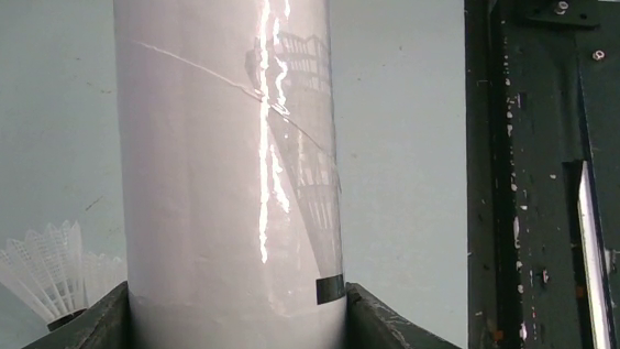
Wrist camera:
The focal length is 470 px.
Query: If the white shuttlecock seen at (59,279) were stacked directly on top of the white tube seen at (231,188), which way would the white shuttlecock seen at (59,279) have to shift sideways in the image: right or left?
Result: right
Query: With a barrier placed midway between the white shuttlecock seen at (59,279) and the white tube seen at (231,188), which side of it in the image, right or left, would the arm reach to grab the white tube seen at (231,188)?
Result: right
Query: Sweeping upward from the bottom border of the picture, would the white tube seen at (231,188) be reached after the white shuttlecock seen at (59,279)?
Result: yes
